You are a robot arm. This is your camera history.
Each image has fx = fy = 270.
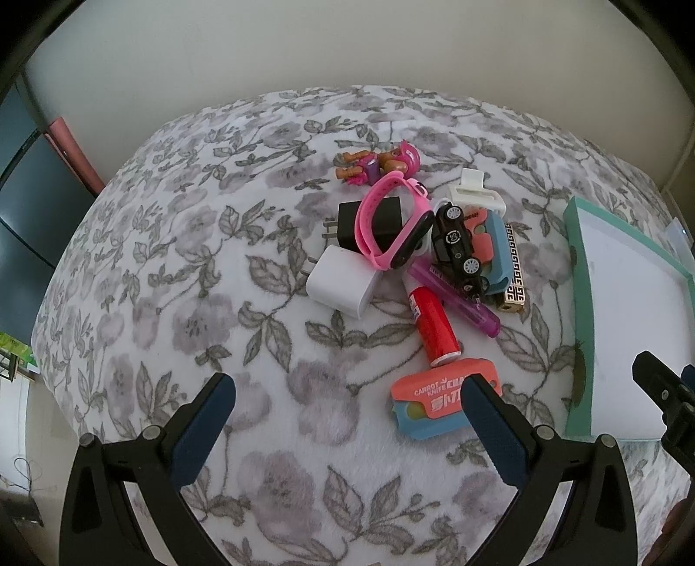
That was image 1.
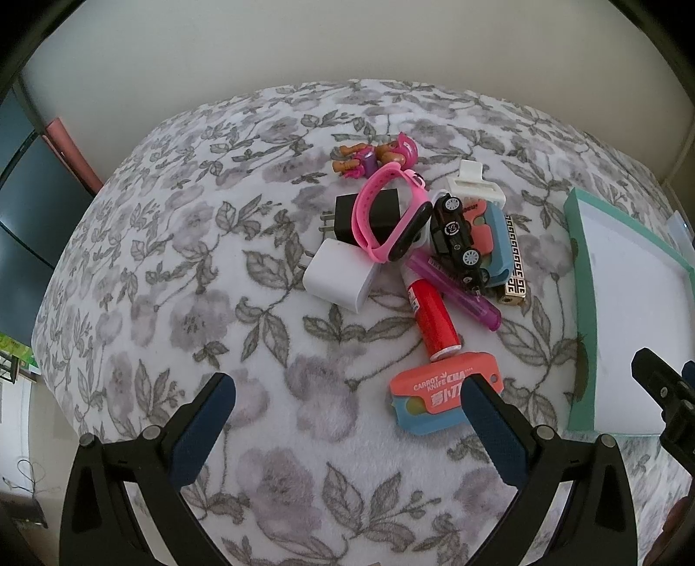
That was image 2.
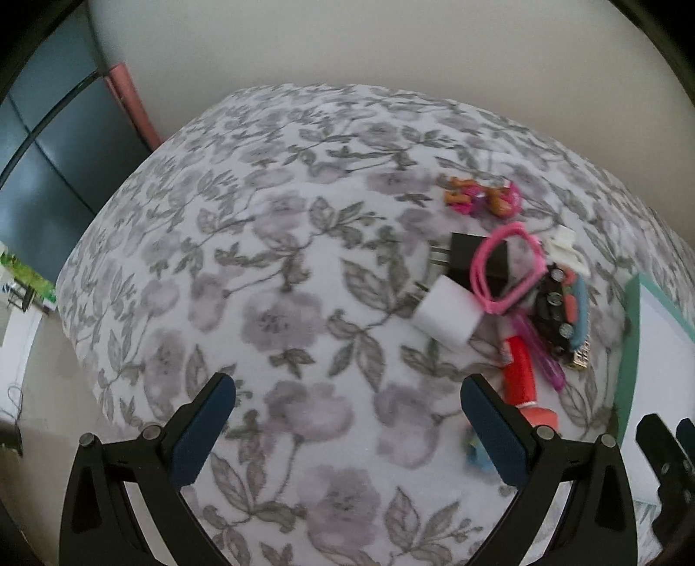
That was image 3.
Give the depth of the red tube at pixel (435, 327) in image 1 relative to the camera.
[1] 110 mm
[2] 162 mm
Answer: [2] 162 mm
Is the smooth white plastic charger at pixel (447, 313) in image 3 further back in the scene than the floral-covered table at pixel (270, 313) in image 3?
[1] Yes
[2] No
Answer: [2] No
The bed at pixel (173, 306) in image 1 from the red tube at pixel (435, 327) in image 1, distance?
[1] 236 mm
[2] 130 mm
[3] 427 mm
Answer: [1] 236 mm
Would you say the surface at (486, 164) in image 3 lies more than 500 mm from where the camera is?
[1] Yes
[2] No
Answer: [2] No
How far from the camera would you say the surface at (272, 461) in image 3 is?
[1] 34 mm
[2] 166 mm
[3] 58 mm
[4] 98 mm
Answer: [2] 166 mm
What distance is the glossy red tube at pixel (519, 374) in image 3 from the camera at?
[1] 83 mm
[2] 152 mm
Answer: [2] 152 mm
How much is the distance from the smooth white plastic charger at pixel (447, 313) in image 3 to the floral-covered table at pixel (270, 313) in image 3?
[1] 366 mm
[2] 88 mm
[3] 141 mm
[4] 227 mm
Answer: [3] 141 mm
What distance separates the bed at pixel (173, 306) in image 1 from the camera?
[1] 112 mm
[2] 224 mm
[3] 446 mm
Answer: [2] 224 mm
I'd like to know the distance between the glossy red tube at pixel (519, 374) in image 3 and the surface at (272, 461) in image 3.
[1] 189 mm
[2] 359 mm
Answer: [1] 189 mm
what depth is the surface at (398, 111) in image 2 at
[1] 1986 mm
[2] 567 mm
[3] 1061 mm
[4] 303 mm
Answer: [4] 303 mm
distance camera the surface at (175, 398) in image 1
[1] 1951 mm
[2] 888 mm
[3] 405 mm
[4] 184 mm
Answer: [4] 184 mm
